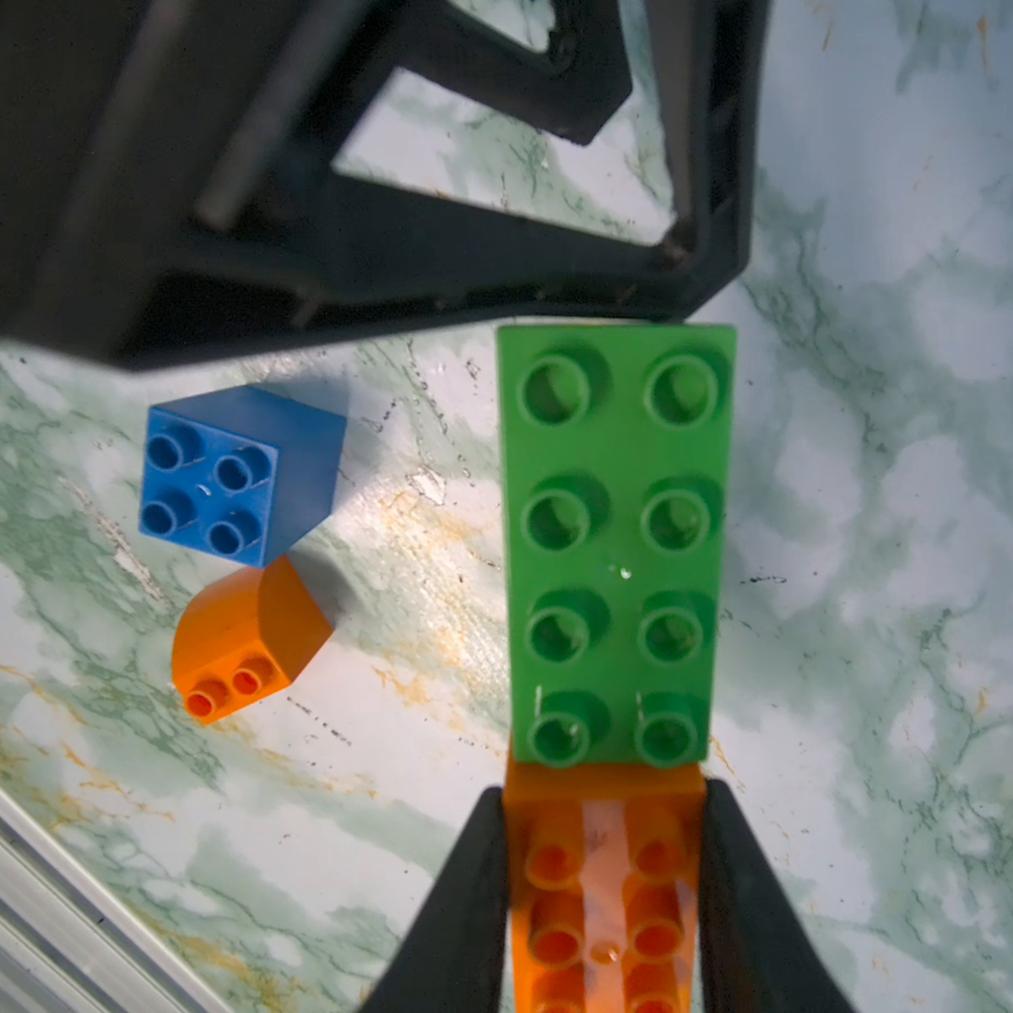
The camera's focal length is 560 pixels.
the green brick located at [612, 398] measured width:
3 centimetres
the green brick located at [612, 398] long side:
6 centimetres
